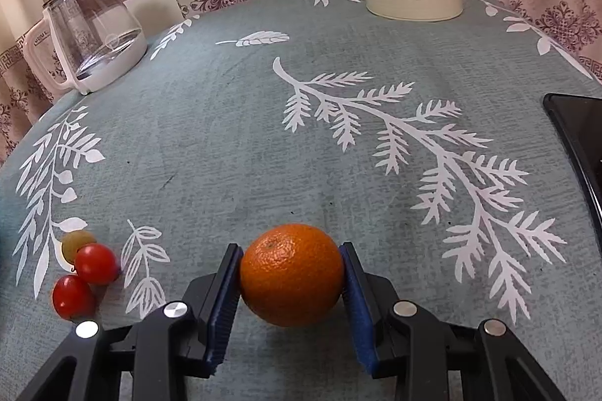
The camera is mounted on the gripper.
Once the image is turned upside down by a half-turn rotation, is the orange at 291,270 on the right or left of the brownish-green fruit at 73,241?
a. left
b. right
a
If the orange at 291,270 started tipping sideways toward the brownish-green fruit at 73,241, which side of the orange at 291,270, right or left as the camera sees it, would need a brace?
a. right
b. left
b
If a depth map placed the orange at 291,270 at the distance where the brownish-green fruit at 73,241 really is, would the mapped distance for the orange at 291,270 be too low or too high?
a. too low
b. too high
b
Would the orange at 291,270 need a longer hook than the brownish-green fruit at 73,241 to pull it in to the camera?
a. yes
b. no
b
